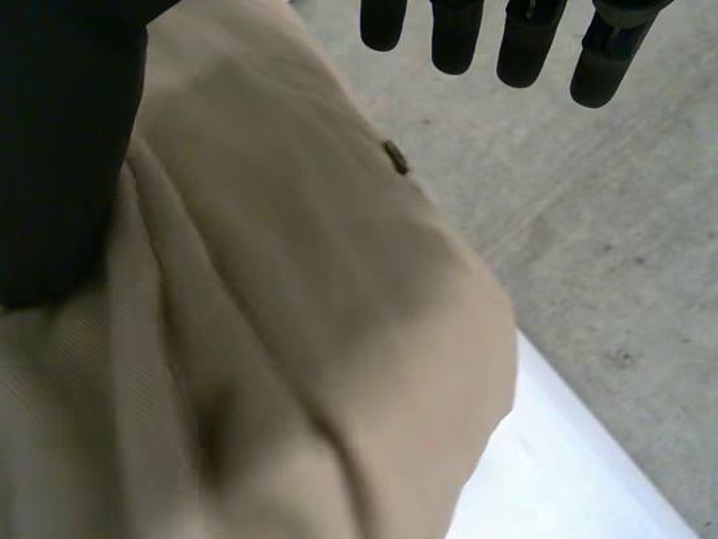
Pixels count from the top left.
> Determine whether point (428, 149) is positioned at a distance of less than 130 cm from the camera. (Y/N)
Y
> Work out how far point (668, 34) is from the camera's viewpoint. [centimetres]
62.3 cm
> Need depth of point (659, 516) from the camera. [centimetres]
51.1 cm
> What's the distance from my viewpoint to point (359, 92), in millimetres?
824 mm
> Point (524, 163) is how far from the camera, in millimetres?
694 mm
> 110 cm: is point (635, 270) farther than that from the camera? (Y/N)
N
